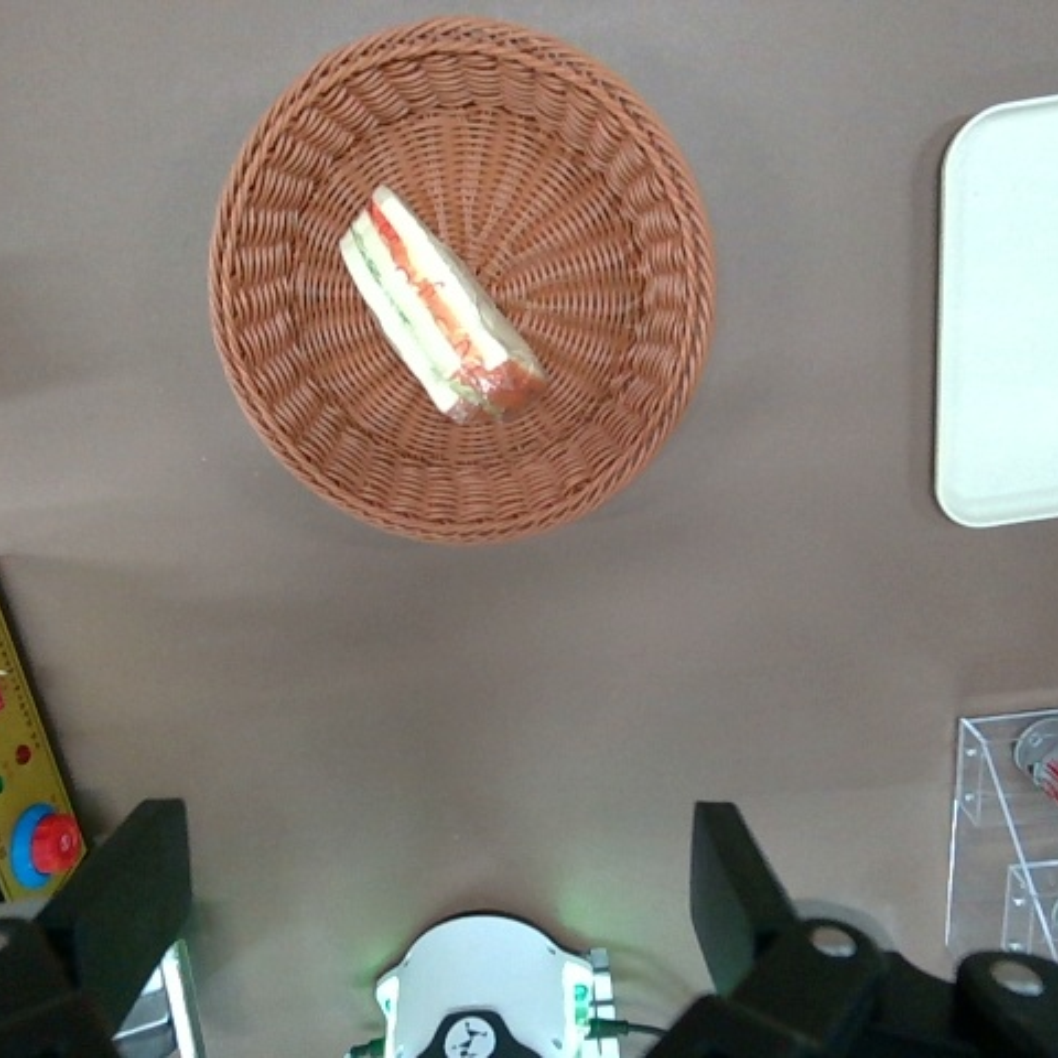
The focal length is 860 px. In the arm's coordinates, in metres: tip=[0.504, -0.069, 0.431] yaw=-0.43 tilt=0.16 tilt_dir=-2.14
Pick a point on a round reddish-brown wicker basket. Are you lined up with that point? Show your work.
Round reddish-brown wicker basket: at (532, 159)
Where the gripper would land: (501, 419)
Offset right in the picture: about 0.020 m
Offset up in the picture: about 0.155 m
Picture right, in the arm's axes = (cos(yaw), sin(yaw)) = (cos(-0.43), sin(-0.43)) = (0.909, -0.417)
Picture up, in the arm's axes = (-sin(yaw), cos(yaw)) = (0.417, 0.909)
Move = offset right * picture right + offset up * picture up = 0.020 * (0.909, -0.417) + 0.155 * (0.417, 0.909) = (0.083, 0.133) m
Target = tip + move = (0.504, -0.069) + (0.083, 0.133) = (0.587, 0.064) m
Distance to move = sqrt(0.083^2 + 0.133^2) = 0.157 m
Lined up (within 0.02 m)? 0.157 >= 0.02, so no
